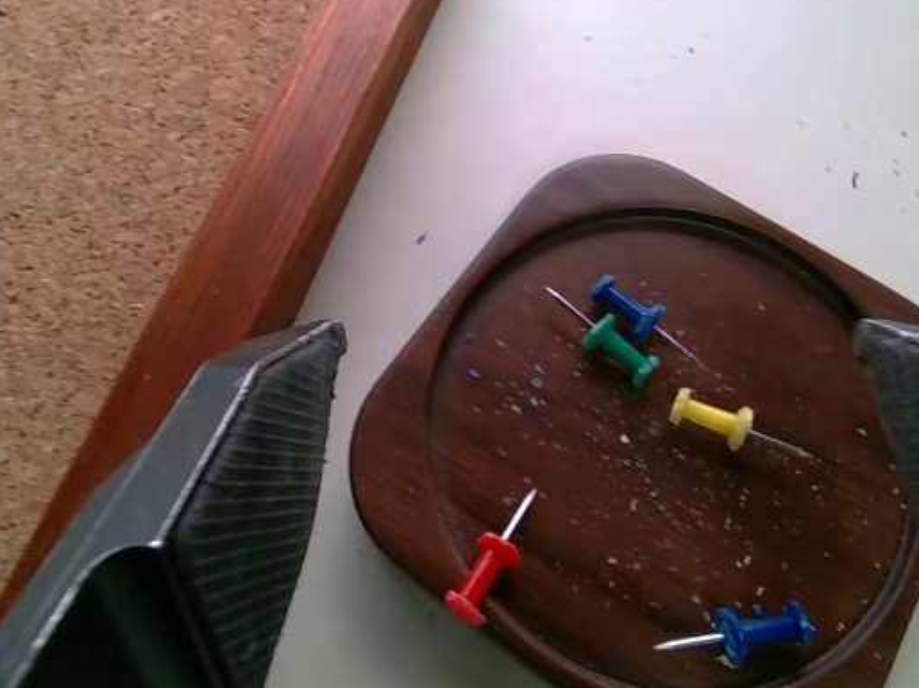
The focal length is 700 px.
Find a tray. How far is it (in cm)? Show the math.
Location: (390, 445)
Edges: (549, 678), (800, 239)
Apparent size = √((800 − 549)² + (678 − 239)²) = 506 px
Physical size ≈ 9.5 cm
Depth = focal length × physical size ÷ apparent size = 700 × 9.5 ÷ 506 = 13.1 cm
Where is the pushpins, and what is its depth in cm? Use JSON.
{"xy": [710, 415], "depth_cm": 12.6}
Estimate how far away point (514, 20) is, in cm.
17.3
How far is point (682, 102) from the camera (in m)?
0.17
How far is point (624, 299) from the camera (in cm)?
13.5
